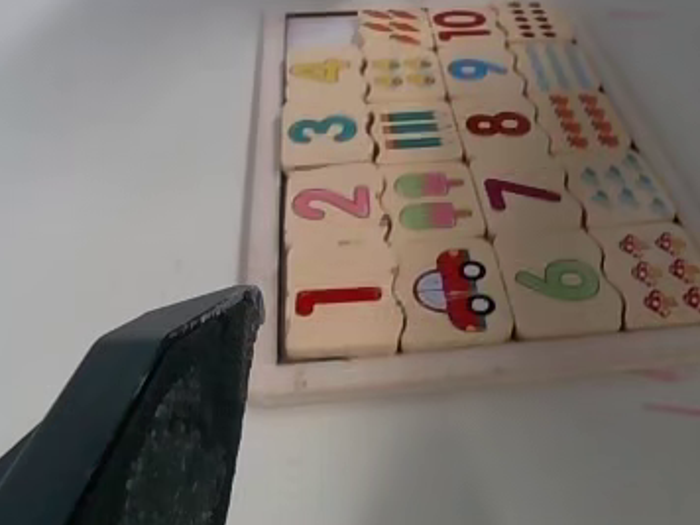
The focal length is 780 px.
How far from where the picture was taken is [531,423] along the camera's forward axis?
6.69 inches

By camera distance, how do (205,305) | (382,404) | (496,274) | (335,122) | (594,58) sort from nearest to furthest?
(205,305), (382,404), (496,274), (335,122), (594,58)

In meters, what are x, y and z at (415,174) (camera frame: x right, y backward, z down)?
(0.020, -0.232, -0.027)

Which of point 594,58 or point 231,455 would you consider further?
point 594,58

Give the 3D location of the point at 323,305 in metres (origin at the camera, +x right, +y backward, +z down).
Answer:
(-0.006, -0.193, 0.011)

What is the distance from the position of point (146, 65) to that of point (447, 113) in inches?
4.59

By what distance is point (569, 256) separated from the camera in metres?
0.20

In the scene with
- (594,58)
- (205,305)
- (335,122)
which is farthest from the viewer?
(594,58)

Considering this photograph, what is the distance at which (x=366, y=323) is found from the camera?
18.8 centimetres

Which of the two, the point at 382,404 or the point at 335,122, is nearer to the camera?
the point at 382,404

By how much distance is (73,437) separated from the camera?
6.6 centimetres

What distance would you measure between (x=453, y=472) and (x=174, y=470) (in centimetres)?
9.8

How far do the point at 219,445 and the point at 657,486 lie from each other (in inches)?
4.21

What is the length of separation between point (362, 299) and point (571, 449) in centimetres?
6.2

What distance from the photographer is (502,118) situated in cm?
25.2

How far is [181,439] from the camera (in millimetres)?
77

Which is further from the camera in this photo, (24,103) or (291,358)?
(24,103)

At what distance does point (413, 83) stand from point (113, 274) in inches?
4.83

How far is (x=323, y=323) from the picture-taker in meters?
0.19

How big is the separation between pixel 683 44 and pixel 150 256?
223 millimetres

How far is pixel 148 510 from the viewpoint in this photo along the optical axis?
7.0cm

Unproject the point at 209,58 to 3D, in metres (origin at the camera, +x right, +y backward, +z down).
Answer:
(-0.053, -0.298, -0.077)

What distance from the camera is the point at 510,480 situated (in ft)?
0.53
